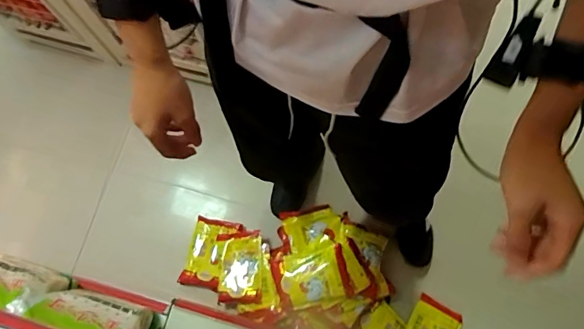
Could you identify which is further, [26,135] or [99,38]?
[26,135]

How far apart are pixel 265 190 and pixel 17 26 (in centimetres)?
105.0

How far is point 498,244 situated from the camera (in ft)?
1.445

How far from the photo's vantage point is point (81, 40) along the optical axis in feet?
4.864

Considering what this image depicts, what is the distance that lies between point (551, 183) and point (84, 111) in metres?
1.650

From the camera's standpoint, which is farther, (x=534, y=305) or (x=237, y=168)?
(x=534, y=305)

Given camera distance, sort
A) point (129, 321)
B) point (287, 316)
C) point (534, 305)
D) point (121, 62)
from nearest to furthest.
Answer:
point (129, 321) < point (287, 316) < point (121, 62) < point (534, 305)

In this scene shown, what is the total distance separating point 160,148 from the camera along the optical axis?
1.777 feet

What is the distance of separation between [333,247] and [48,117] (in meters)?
1.173

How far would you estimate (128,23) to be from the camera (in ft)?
1.459

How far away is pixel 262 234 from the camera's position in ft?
4.494

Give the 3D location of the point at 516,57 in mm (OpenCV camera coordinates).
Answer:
(217, -103, 416)

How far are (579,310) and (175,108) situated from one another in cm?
216.0

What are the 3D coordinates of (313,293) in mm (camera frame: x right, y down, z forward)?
(59, 354, 1188)

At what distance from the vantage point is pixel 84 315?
1037 millimetres

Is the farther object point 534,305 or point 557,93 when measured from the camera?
point 534,305

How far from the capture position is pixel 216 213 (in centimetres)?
142.6

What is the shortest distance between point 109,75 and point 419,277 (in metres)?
1.358

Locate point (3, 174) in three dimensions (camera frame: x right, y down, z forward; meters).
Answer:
(-1.036, 0.034, 1.549)

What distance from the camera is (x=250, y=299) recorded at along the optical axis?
1284 millimetres

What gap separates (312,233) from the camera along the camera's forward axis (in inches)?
52.08

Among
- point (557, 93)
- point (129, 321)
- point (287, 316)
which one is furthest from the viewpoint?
point (287, 316)

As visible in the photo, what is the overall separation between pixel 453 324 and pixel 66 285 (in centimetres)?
112.4
